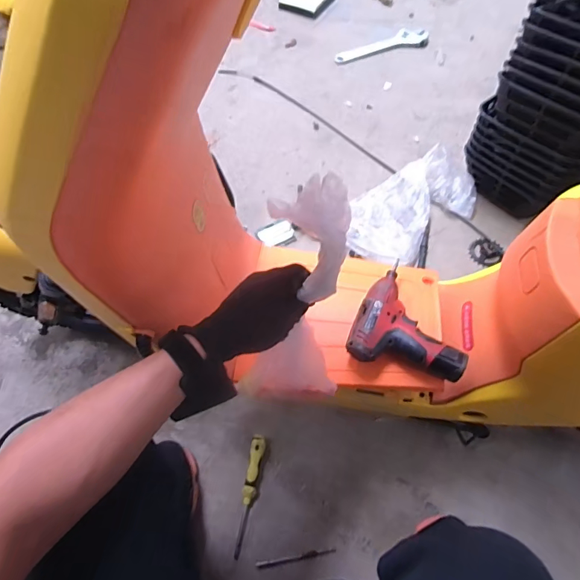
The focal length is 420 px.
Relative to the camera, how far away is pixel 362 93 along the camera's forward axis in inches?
53.84

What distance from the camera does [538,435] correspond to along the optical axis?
2.750 feet

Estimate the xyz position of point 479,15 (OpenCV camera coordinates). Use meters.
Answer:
(0.707, -1.024, 1.584)

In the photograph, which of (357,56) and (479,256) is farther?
(357,56)

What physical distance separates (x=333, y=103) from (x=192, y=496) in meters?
1.166

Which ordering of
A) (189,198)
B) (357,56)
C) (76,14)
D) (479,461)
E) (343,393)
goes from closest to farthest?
(76,14)
(189,198)
(343,393)
(479,461)
(357,56)

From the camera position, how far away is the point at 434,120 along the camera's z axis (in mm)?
1298

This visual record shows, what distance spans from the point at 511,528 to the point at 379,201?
0.777 meters

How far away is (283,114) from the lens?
4.335ft

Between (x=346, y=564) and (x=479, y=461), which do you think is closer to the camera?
(x=346, y=564)

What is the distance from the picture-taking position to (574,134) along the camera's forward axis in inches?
33.48

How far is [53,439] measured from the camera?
0.316 metres

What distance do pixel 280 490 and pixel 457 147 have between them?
103.2cm

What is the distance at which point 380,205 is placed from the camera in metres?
1.121

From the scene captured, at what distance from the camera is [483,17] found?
62.02 inches

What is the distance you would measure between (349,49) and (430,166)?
65.9 cm

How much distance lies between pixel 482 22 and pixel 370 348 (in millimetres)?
1537

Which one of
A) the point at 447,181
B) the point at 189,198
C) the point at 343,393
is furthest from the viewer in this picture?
the point at 447,181

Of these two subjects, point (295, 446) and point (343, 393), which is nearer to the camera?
point (343, 393)

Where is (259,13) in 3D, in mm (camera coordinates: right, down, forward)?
(-112, -1020, 1564)

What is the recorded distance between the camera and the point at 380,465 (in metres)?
0.826

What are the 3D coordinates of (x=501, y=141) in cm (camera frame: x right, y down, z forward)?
(49.4, -34.6, 99.0)

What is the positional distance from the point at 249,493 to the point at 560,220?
2.182 ft
